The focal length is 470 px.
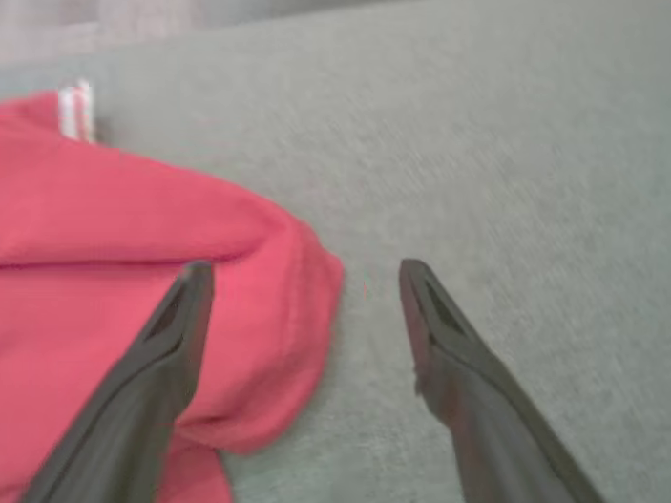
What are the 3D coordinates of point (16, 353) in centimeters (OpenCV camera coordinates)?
(-10.1, 3.3, 14.1)

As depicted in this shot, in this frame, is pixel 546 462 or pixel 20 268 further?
pixel 20 268

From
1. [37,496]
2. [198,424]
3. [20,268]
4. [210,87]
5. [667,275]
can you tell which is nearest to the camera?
[37,496]

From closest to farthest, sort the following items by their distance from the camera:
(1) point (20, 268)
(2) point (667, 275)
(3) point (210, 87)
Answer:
(1) point (20, 268) < (2) point (667, 275) < (3) point (210, 87)

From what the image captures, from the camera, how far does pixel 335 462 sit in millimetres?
148

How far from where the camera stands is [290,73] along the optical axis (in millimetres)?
276

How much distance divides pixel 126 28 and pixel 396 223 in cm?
107.1

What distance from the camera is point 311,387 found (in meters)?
0.15

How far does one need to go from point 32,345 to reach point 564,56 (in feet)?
1.02

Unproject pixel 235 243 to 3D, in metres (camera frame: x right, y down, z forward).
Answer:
(-0.038, -0.003, 0.175)

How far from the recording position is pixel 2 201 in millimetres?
160

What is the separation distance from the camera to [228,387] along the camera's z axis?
0.14m

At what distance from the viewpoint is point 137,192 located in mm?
173

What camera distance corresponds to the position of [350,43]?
11.65 inches

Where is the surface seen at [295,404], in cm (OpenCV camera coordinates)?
(-1.3, 4.8, 14.6)

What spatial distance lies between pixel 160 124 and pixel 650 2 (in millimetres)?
344

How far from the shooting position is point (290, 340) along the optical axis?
0.488ft

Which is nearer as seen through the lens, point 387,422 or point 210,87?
point 387,422

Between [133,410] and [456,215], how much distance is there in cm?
16.4

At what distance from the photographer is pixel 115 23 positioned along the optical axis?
1.02 meters

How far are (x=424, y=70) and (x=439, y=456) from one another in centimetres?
21.3

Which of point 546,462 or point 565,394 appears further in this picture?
point 565,394

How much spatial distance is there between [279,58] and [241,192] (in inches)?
5.59
